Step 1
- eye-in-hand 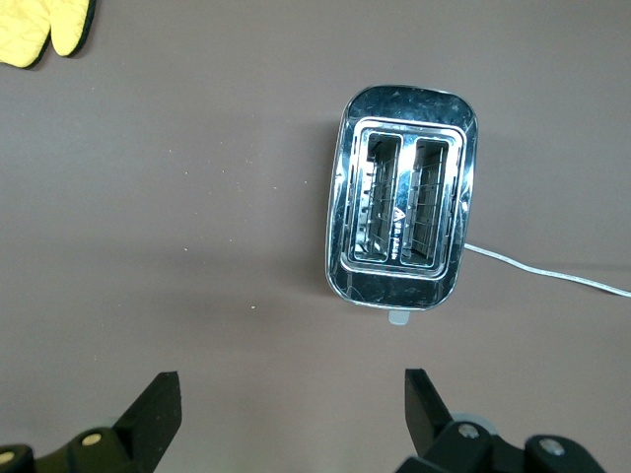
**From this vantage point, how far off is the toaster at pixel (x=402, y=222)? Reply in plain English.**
Depth: 42.4 cm.

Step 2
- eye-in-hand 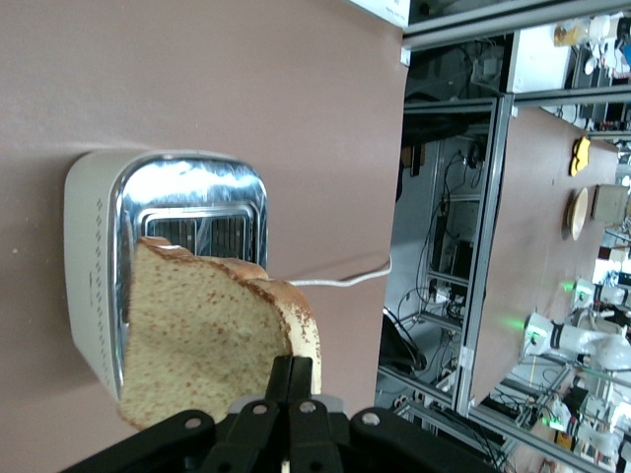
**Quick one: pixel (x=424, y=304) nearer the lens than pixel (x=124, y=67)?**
no

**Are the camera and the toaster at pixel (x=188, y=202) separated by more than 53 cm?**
no

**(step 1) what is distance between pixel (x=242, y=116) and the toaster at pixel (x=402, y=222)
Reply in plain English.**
approx 31.7 cm

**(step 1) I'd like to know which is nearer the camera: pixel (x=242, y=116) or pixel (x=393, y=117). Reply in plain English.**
That's pixel (x=393, y=117).

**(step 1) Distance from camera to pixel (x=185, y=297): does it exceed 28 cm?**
yes

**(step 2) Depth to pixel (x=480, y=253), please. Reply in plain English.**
134.2 cm or so.

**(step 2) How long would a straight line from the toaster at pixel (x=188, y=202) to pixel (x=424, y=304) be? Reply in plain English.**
It's about 233.7 cm.

